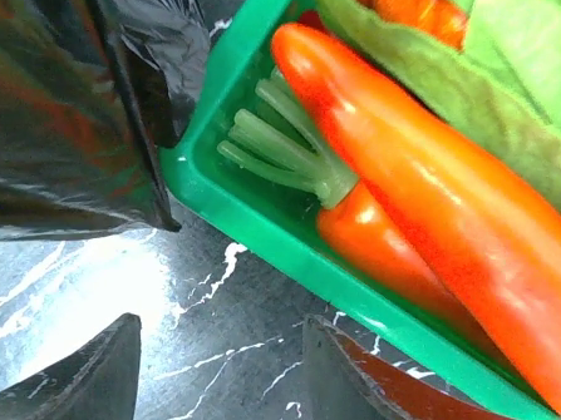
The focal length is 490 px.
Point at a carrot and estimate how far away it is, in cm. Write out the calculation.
Location: (544, 290)
Edge pixels: (415, 248), (505, 167)
Span in pixels = √((505 − 415)² + (248 − 167)²) = 121 px
Physical span ≈ 3.5 cm
Distance from the camera = focal length × physical span ÷ span in pixels = 490 × 3.5 ÷ 121 = 14.2 cm
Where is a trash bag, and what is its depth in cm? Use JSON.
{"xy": [37, 103], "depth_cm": 9.1}
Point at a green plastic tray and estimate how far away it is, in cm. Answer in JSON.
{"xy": [267, 216], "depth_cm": 16.3}
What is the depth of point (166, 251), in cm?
22.1
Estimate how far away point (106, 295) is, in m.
0.225
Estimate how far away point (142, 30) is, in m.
0.117
